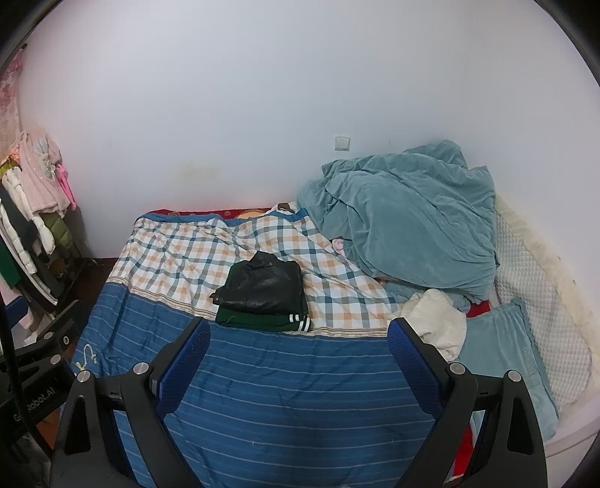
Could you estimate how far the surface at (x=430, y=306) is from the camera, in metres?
0.780 m
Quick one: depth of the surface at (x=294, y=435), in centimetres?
52.9 cm
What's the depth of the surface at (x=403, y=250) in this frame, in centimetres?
85.3 cm
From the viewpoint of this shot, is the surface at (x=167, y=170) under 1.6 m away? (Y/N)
Y
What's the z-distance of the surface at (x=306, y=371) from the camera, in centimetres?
69.0 cm
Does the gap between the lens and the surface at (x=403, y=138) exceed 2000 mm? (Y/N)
N
